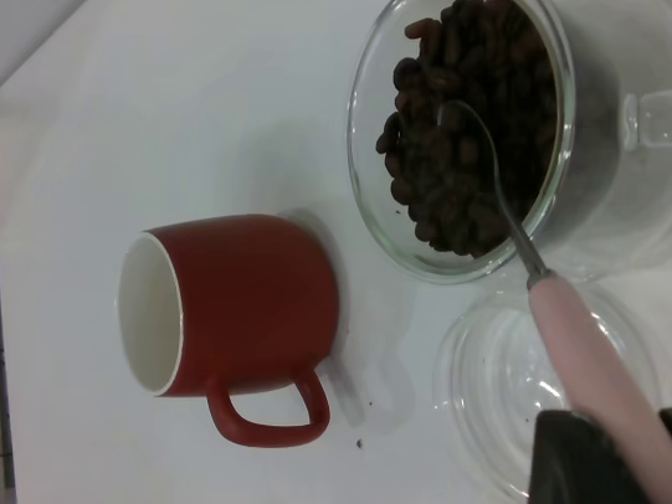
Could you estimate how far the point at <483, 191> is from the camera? 22.4 centimeters.
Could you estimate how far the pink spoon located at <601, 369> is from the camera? 12.7 centimeters.
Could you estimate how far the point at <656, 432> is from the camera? 11.6 centimeters.
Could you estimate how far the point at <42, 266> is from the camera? 78.6 centimeters.
